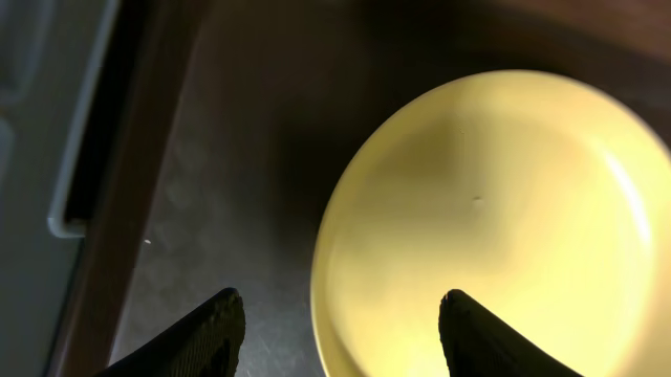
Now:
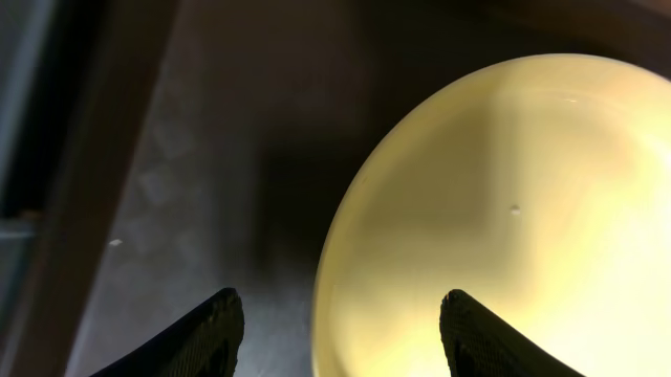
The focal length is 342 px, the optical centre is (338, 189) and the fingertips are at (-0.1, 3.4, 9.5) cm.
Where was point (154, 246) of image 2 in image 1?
[180, 243]
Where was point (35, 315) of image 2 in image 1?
[86, 306]
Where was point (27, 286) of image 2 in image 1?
[81, 281]
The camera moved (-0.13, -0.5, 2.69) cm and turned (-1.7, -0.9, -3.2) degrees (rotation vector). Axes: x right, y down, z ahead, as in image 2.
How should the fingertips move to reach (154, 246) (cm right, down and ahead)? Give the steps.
Match in image 1: (180, 243)
Lens distortion: small
With the camera's turn undone = (180, 243) rotated by (1.7, 0.9, 3.2) degrees = (185, 224)
Disparity in x = 185 - 154 = 31 px
Pixels from centre = 185 - 338 = -153 px
Depth = (focal length · move right - pixels from centre · move ahead) / disparity = (342 · (-0.13) - (-153) · 2.69) / 31 = (-44.46 - (-411.57)) / 31 = 367.11 / 31 = 11.8 cm
Right of the camera = (x - centre x) · depth / focal length = (154 - 338) · 11.8 / 342 = -6.3 cm
Down from the camera = (y - centre y) · depth / focal length = (246 - 189) · 11.8 / 342 = 2.0 cm
From the fingertips = (right, down, depth) - fingertips = (-6.3, 2.0, 11.8) - (-0.1, 3.4, 9.5) = (-6.2, -1.4, 2.3) cm
Is that point where the fingertips would close? no
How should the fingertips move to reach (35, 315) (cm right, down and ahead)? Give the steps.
Match in image 1: (86, 306)
Lens distortion: small
With the camera's turn undone = (86, 306) rotated by (1.7, 0.9, 3.2) degrees = (91, 280)
Disparity in x = 91 - 35 = 56 px
Pixels from centre = 91 - 338 = -247 px
Depth = (focal length · move right - pixels from centre · move ahead) / disparity = (342 · (-0.13) - (-247) · 2.69) / 56 = (-44.46 - (-664.43)) / 56 = 619.97 / 56 = 11.1 cm
Right of the camera ≈ -10.0 cm
Down from the camera ≈ 4.2 cm
From the fingertips = (right, down, depth) - fingertips = (-10.0, 4.2, 11.1) - (-0.1, 3.4, 9.5) = (-9.9, 0.8, 1.6) cm
Is that point where the fingertips would close? no
